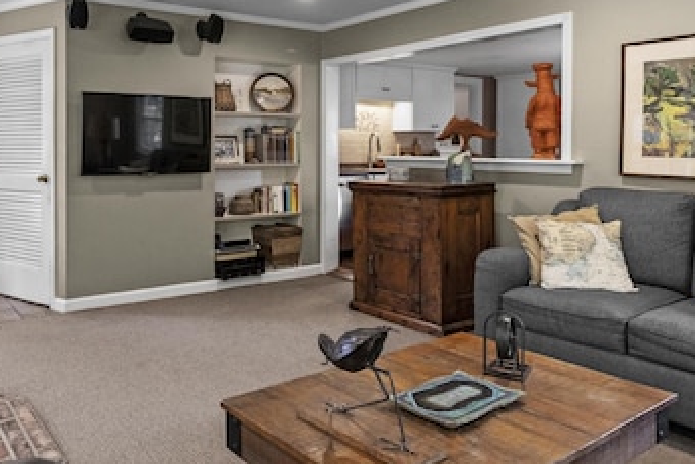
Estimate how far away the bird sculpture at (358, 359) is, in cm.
160.8
